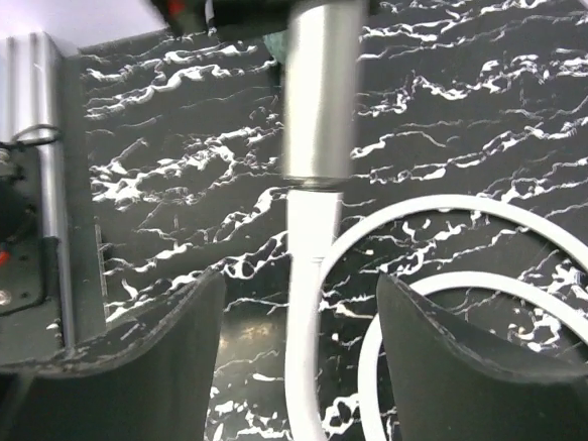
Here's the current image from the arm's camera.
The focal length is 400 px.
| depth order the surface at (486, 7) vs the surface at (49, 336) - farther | The surface at (486, 7). |
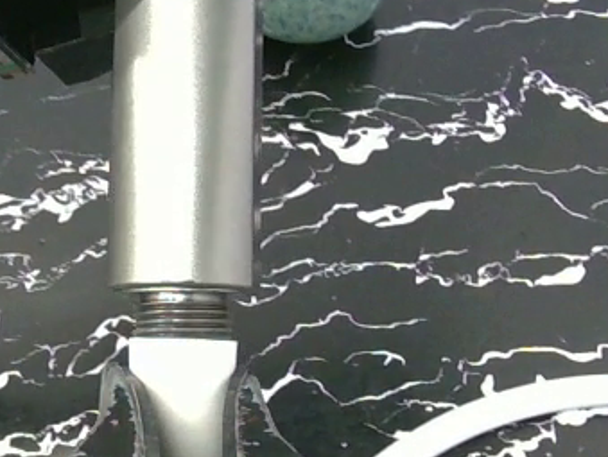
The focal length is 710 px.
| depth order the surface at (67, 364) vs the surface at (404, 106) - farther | The surface at (404, 106). |
